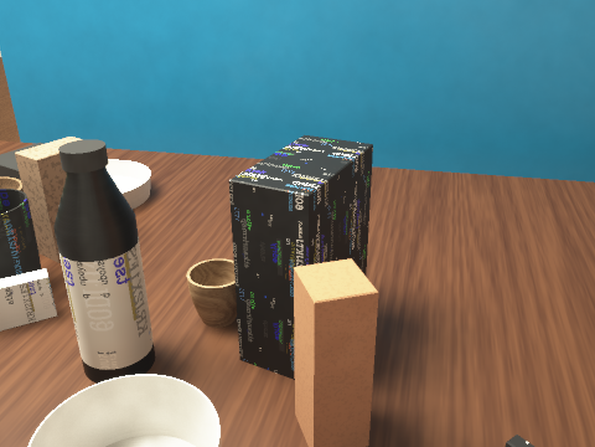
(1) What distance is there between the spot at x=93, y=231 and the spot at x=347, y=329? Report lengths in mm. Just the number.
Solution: 176
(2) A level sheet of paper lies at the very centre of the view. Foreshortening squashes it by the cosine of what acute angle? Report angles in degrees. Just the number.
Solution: 64
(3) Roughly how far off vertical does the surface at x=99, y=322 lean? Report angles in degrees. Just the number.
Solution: 0
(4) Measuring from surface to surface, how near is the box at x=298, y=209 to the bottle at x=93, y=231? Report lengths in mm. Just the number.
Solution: 68
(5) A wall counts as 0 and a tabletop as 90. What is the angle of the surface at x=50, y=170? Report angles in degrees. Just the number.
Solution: 0
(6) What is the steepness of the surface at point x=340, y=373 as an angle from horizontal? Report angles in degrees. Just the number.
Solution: 90
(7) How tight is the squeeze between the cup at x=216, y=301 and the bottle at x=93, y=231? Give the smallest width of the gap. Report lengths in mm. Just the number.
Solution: 41
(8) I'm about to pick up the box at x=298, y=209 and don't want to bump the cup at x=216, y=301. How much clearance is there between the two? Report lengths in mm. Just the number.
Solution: 24
